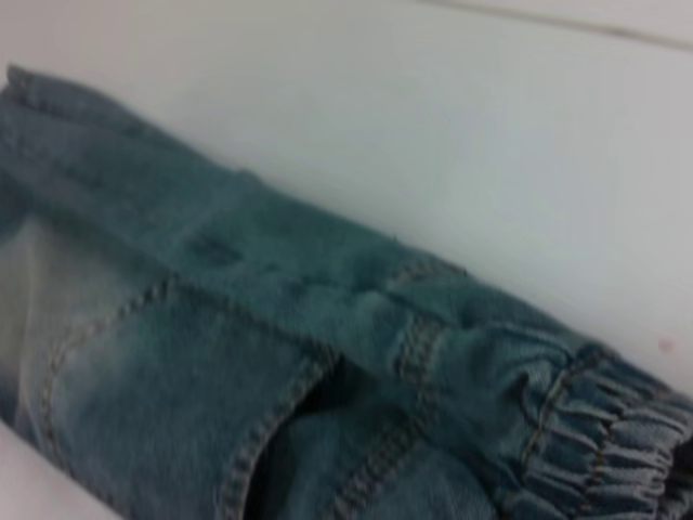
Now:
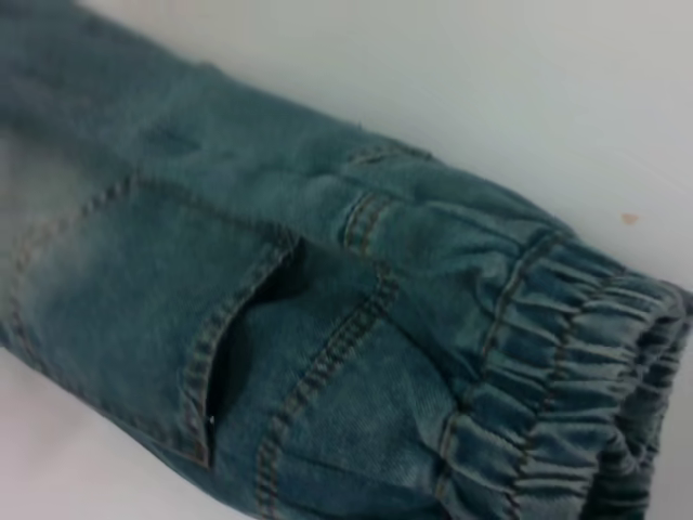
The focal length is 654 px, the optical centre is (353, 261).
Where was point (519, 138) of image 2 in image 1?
[552, 247]
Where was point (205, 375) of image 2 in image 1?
[242, 494]
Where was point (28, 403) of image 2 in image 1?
[53, 505]
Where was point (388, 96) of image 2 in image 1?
[420, 201]
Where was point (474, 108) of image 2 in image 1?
[507, 216]
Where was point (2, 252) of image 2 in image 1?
[37, 353]
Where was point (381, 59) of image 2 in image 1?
[413, 164]
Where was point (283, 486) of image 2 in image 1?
out of view
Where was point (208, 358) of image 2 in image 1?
[246, 476]
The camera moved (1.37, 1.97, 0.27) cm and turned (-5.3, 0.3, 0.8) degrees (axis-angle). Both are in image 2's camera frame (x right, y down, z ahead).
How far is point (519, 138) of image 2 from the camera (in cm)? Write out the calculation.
In image 1: (552, 247)
Lens distortion: small
Corrected for the turn = (552, 247) rotated by (5.3, -0.3, -0.8) degrees = (549, 183)
Parallax in y = 183 - 138 = 45 px
Pixels from centre = 183 - 261 = -78 px
Depth = (focal length * move down - pixels from centre * move ahead) / parallax = (654 * 1.97 - (-78) * 0.27) / 45 = (1288.38 - (-21.06)) / 45 = 1309.44 / 45 = 29.1 cm
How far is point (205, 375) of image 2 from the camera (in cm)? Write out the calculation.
In image 1: (242, 494)
Lens distortion: small
Corrected for the turn = (242, 494) rotated by (5.3, -0.3, -0.8) degrees = (244, 429)
Parallax in y = 429 - 375 = 54 px
Pixels from centre = 429 - 261 = 168 px
Depth = (focal length * move down - pixels from centre * move ahead) / parallax = (654 * 1.97 - 168 * 0.27) / 54 = (1288.38 - 45.36) / 54 = 1243.02 / 54 = 23.0 cm
